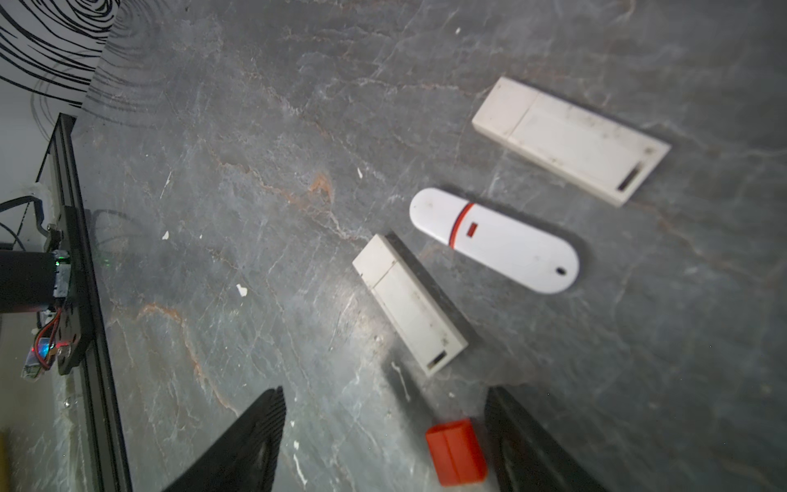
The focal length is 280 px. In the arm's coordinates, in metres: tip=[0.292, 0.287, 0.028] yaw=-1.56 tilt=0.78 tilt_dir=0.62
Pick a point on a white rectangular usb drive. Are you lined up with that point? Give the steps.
White rectangular usb drive: at (433, 339)
Where the gripper would land if lowered straight down: (411, 384)
Offset right in the picture ≈ 0.012 m
Offset up in the picture ≈ 0.019 m
Picture right, in the arm's axes = (cos(yaw), sin(yaw)) = (cos(-1.56), sin(-1.56)) = (0.011, -1.000)
Picture up, in the arm's axes = (-sin(yaw), cos(yaw)) = (1.000, 0.011)
Move = offset right × picture right + offset up × picture up = 0.012 × (0.011, -1.000) + 0.019 × (1.000, 0.011) = (0.019, -0.012) m
New position = tip + move = (0.292, 0.287) + (0.019, -0.012) = (0.311, 0.275) m
Distance to move = √(0.019² + (-0.012)²) = 0.022 m
Lined up (within 0.02 m)? 0.022 ≥ 0.02, so no
